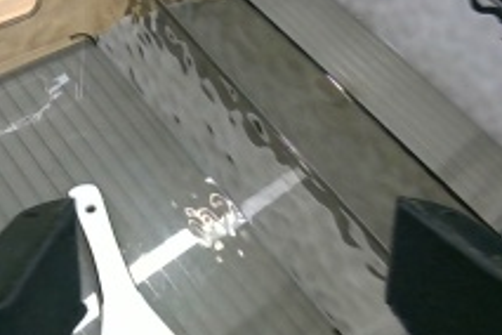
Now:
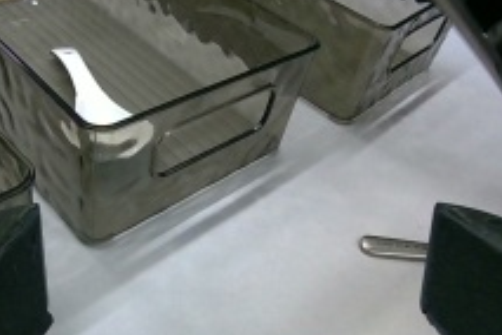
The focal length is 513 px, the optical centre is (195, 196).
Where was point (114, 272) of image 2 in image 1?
out of view
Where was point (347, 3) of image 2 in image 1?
[449, 72]
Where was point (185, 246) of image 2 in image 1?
out of view
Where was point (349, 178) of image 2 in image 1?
out of view
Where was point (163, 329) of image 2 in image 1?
out of view
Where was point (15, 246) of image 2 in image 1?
on the gripper
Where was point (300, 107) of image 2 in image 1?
hidden
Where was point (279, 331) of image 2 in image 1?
out of view
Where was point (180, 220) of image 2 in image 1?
out of view
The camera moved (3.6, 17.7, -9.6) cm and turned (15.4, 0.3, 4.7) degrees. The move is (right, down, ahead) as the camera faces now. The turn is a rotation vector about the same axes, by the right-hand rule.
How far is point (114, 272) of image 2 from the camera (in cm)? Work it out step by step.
Same point in image 1: out of view, so can't triangulate
Depth by eye ≈ 24.7 cm
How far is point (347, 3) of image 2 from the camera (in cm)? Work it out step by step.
Same point in image 1: (449, 72)
Lens distortion: small
Corrected for the turn = (449, 72) rotated by (-15.4, -0.3, -4.7) degrees = (432, 193)
Disparity in y = 193 - 3 = 190 px
Pixels from centre = 193 - 196 = -3 px
Depth = (focal length · move down - pixels from centre · move ahead) / disparity = (513 · 17.7 - (-3) · (-9.6)) / 190 = (9080.1 - 28.8) / 190 = 9051.3 / 190 = 47.6 cm
